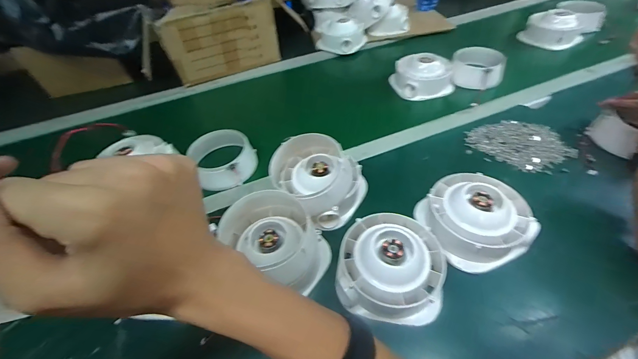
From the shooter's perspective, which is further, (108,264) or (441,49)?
(441,49)

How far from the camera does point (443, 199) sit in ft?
1.35

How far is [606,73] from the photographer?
2.144 feet

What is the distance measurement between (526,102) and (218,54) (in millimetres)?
763

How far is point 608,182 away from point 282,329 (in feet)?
1.77

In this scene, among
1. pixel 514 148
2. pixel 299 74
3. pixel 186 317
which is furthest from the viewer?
pixel 299 74

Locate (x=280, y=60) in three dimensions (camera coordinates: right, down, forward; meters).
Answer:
(-0.114, -0.353, 0.831)

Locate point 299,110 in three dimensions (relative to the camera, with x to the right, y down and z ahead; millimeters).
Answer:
(-65, -232, 934)

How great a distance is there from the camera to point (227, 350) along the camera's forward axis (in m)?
0.35

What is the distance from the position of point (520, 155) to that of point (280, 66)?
2.093ft

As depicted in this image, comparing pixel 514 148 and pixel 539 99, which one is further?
pixel 539 99

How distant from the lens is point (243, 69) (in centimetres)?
82.5

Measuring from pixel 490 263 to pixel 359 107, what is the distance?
77.9 centimetres

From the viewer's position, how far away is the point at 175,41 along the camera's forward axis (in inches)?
26.37

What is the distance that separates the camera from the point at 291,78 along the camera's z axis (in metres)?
0.84

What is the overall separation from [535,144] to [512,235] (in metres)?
0.25

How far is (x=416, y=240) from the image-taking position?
14.19 inches

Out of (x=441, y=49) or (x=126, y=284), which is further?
(x=441, y=49)

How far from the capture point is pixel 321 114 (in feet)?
3.29

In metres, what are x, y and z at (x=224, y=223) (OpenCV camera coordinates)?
(-0.122, 0.057, 0.363)

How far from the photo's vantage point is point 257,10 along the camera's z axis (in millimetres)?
726

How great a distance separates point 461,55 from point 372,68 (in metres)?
0.33

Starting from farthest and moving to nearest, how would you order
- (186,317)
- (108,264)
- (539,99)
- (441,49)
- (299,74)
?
(441,49) > (299,74) > (539,99) > (186,317) > (108,264)
